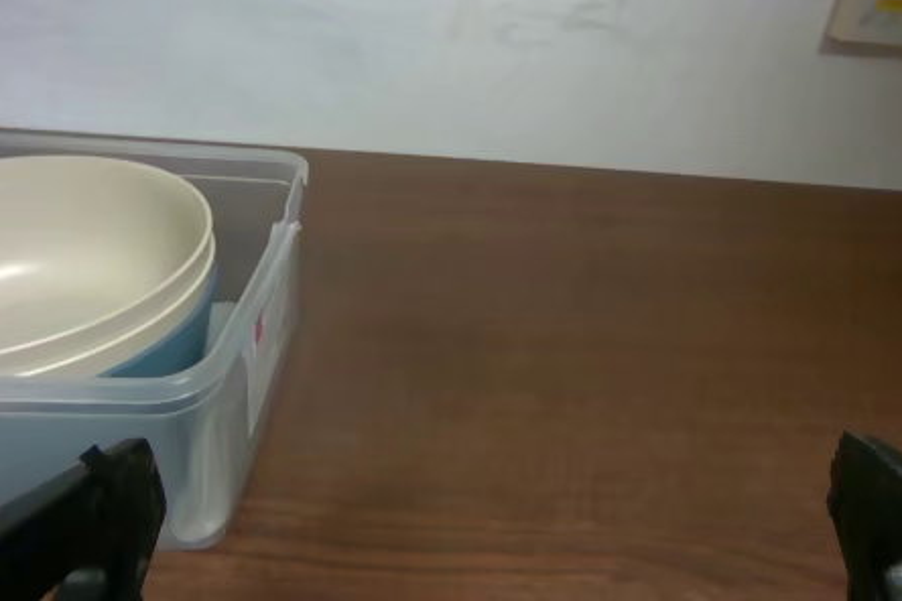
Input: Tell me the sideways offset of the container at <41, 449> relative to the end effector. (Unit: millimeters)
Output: 146 millimeters to the left.
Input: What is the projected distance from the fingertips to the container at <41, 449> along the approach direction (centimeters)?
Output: 9.5 centimeters or so.
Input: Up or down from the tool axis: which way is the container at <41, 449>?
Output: Move the gripper down.
